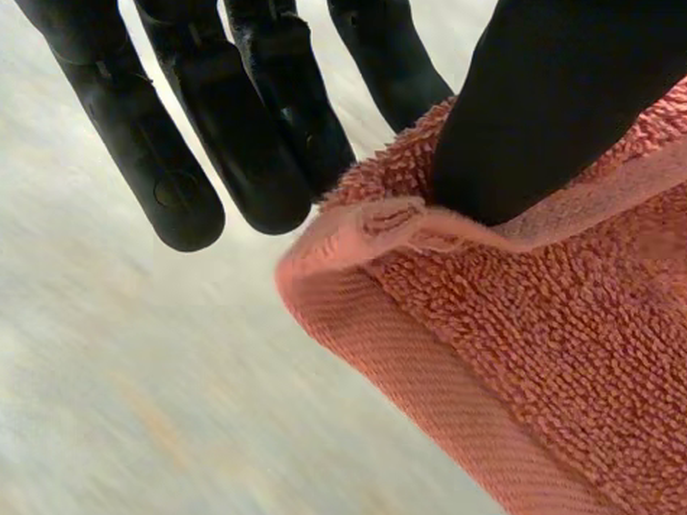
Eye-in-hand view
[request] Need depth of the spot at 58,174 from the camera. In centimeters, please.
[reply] 62.0
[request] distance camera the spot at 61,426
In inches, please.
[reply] 20.6
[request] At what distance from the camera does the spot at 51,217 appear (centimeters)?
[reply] 60.0
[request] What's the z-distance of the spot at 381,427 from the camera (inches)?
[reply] 19.9
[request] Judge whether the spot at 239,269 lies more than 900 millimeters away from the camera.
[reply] no
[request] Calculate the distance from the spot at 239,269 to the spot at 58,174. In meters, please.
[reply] 0.239
